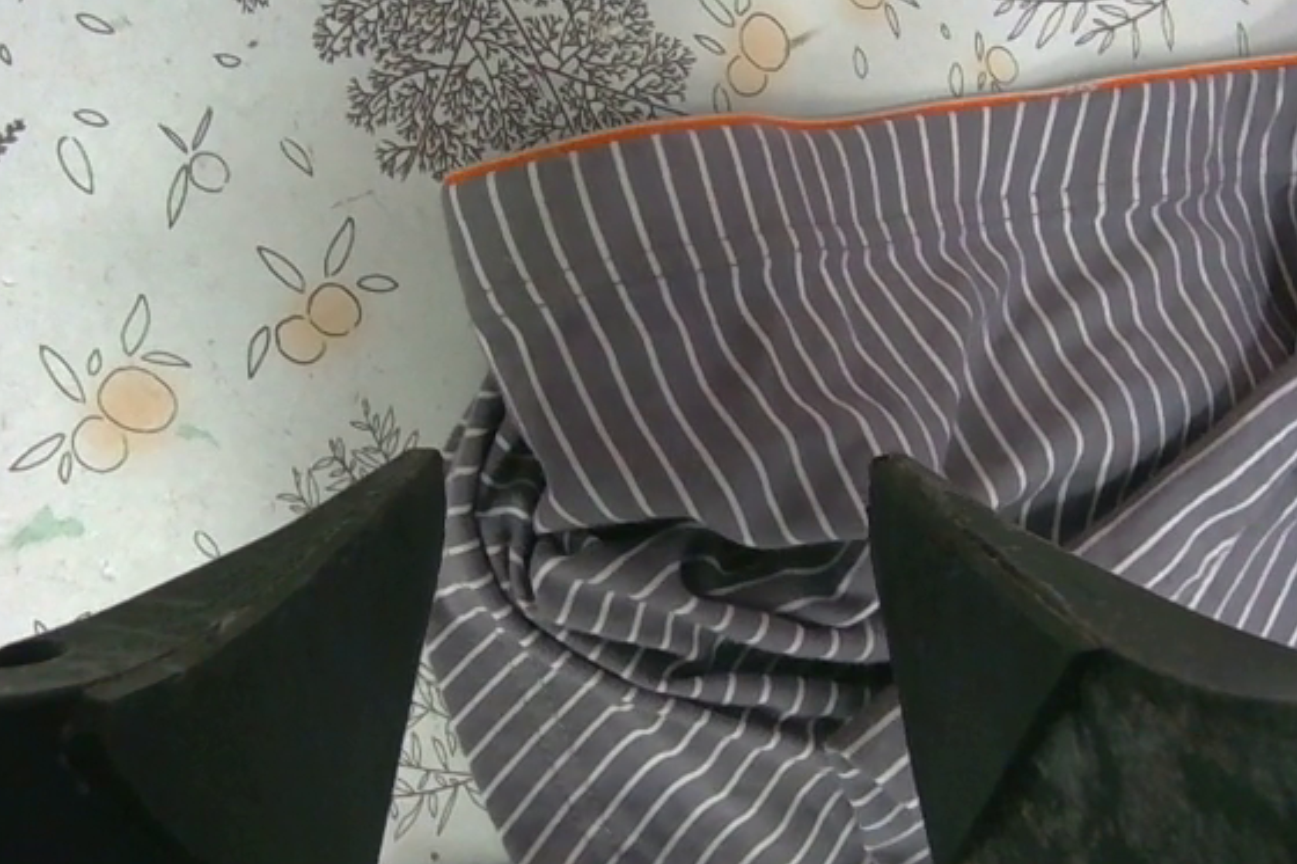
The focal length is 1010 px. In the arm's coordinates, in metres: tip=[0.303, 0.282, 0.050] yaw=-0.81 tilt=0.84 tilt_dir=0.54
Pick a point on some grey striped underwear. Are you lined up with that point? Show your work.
Grey striped underwear: at (1170, 295)
Where the gripper would land if lowered vertically: (632, 456)
Offset right in the picture: about 0.117 m
Offset up in the picture: about 0.026 m
Picture right, in the arm's axes = (cos(yaw), sin(yaw)) = (cos(-0.81), sin(-0.81)) = (0.689, -0.724)
Picture up, in the arm's axes = (-sin(yaw), cos(yaw)) = (0.724, 0.689)
Move = offset right * picture right + offset up * picture up = 0.117 * (0.689, -0.724) + 0.026 * (0.724, 0.689) = (0.099, -0.067) m
Goal = tip + move = (0.303, 0.282) + (0.099, -0.067) = (0.402, 0.215) m
Length of the move = sqrt(0.099^2 + (-0.067)^2) = 0.120 m
Lined up (within 0.02 m)? 0.120 >= 0.02, so no
